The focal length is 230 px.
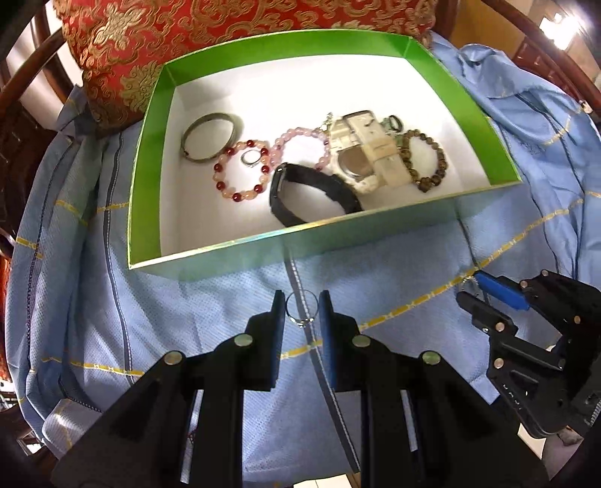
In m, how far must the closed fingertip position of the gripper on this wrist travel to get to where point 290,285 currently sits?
0.038

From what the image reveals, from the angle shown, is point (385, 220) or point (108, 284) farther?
point (108, 284)

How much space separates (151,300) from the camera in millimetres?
158

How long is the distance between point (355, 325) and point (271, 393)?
4.12 inches

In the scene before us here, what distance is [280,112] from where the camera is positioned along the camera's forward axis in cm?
21.2

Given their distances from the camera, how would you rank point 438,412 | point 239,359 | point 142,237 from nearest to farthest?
point 438,412 < point 239,359 < point 142,237

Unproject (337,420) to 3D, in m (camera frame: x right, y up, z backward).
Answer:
(0.028, -0.138, -0.133)

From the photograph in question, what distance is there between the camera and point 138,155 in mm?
117

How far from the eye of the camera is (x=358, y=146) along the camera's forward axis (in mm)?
183

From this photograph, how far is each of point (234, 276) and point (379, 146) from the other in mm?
140

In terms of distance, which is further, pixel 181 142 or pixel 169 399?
pixel 181 142

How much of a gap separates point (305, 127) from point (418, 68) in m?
0.161

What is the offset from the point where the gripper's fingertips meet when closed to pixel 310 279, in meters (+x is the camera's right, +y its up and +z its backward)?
(0.008, 0.004, -0.038)

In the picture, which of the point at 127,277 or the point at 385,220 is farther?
the point at 127,277

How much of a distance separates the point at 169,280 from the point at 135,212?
0.075 m

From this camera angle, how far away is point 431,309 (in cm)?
16.0

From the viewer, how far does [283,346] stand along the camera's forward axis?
154 mm

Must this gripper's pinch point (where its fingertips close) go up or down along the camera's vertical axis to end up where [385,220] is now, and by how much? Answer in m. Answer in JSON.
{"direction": "up", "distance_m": 0.045}

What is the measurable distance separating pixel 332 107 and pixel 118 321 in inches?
11.69

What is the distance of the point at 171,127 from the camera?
0.573 ft

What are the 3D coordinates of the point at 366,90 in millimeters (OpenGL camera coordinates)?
(76, 172, -220)

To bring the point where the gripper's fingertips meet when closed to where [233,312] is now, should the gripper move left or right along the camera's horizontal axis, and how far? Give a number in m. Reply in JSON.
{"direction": "left", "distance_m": 0.050}

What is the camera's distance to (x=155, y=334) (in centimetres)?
14.8

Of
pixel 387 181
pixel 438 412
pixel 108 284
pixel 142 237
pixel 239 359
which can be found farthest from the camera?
pixel 108 284

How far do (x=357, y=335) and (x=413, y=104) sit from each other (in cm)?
26.0

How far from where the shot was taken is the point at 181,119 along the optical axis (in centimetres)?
19.7

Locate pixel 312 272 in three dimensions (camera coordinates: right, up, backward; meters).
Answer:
(0.009, -0.025, -0.170)
